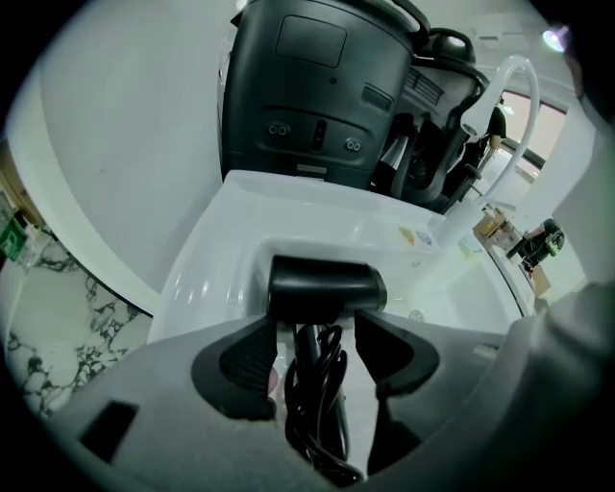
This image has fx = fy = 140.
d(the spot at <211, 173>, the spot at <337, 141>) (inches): 14.5
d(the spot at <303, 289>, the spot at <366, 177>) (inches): 20.8
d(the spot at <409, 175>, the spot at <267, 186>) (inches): 26.5
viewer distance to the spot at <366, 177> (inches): 19.9
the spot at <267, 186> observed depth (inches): 8.4
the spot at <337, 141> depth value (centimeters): 39.3
